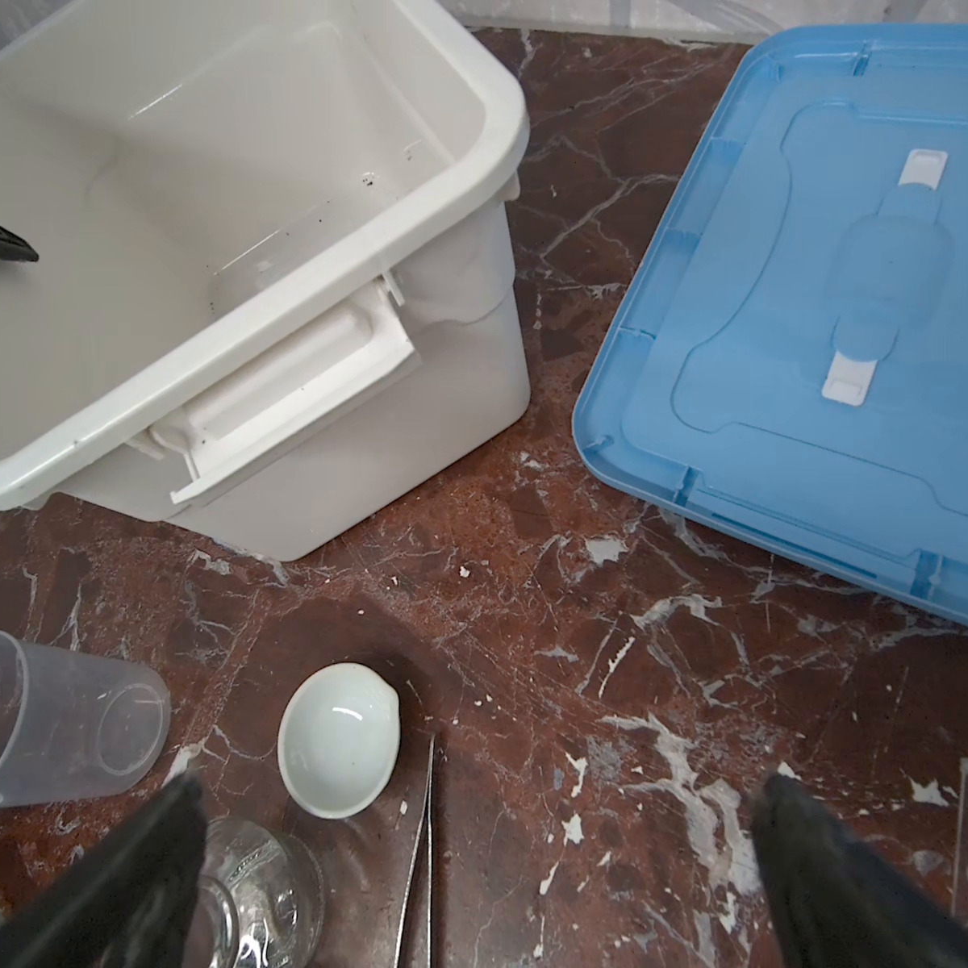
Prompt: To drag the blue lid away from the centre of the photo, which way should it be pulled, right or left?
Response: right

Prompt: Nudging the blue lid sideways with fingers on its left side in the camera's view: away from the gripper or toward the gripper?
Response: away from the gripper

